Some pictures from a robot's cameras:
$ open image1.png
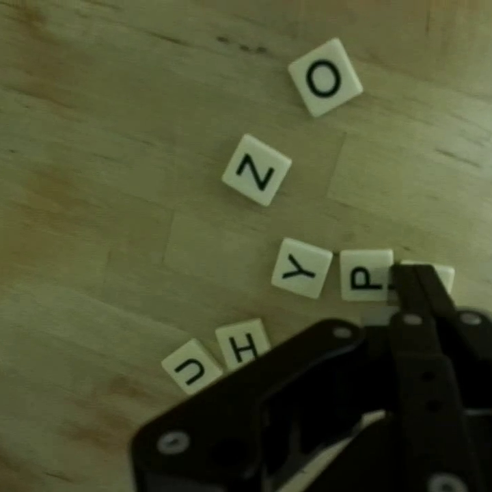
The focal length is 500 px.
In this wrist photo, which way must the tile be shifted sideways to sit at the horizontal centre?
left

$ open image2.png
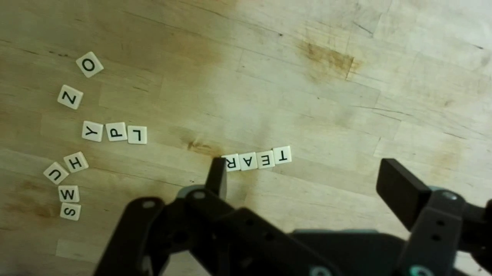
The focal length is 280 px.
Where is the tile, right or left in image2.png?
left

